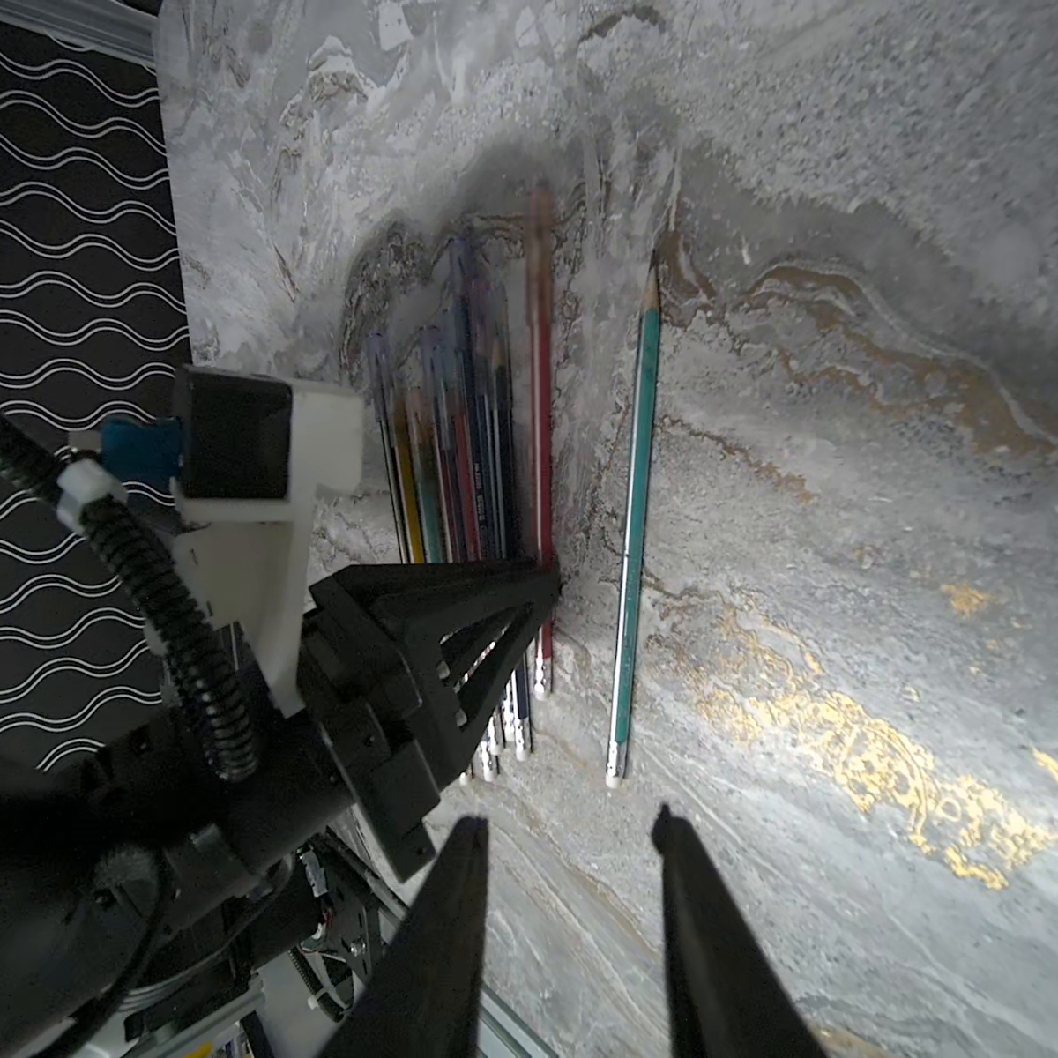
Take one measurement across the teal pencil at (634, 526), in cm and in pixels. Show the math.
True span ≈ 18.7 cm
Edge pixels: (615, 787), (655, 261)
Span in pixels = √((655 − 615)² + (787 − 261)²) = 528 px
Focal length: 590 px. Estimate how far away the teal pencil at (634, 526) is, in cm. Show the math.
Distance = focal length × true span ÷ span in pixels = 590 × 18.7 ÷ 528 = 20.9 cm
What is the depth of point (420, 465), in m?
0.32
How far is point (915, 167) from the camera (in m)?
0.14
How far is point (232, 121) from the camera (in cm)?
46.9
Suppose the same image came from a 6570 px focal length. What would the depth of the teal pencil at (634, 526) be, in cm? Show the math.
Distance = focal length × true span ÷ span in pixels = 6570 × 18.7 ÷ 528 = 232.7 cm
